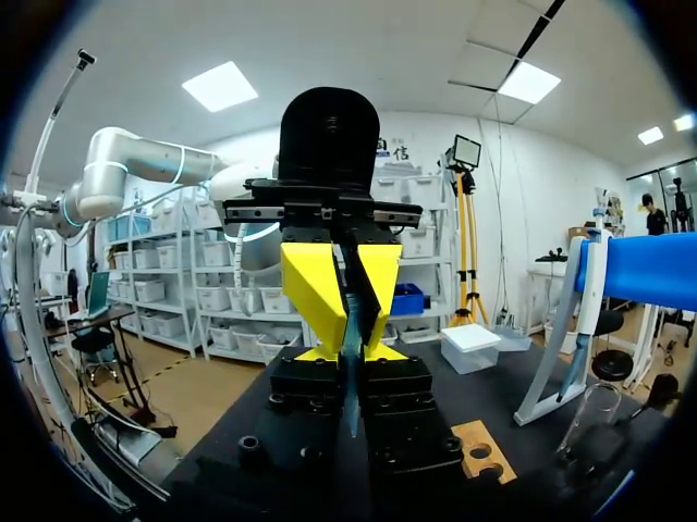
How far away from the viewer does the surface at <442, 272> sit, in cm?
211.8cm

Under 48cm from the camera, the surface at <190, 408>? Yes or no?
no

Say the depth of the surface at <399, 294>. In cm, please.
198.5cm

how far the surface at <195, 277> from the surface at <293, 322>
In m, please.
1.080m

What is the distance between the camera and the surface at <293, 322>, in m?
2.086m

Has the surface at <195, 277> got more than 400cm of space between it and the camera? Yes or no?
no

